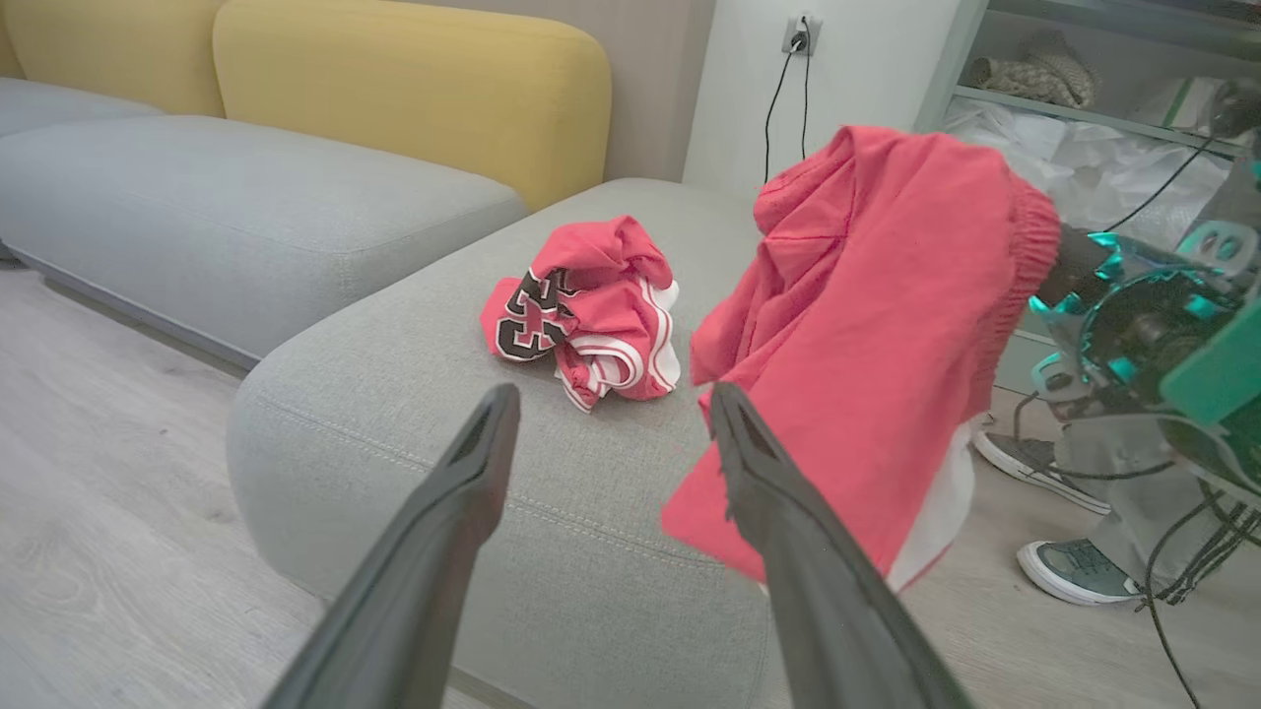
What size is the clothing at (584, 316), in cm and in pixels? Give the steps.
True size ~ 18.8 cm
Endpoints: (485, 338), (677, 297)
Apparent size = sqrt((677 - 485)**2 + (338 - 297)**2) = 196 px
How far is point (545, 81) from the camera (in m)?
1.069
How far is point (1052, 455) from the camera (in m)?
0.970
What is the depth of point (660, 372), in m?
0.443
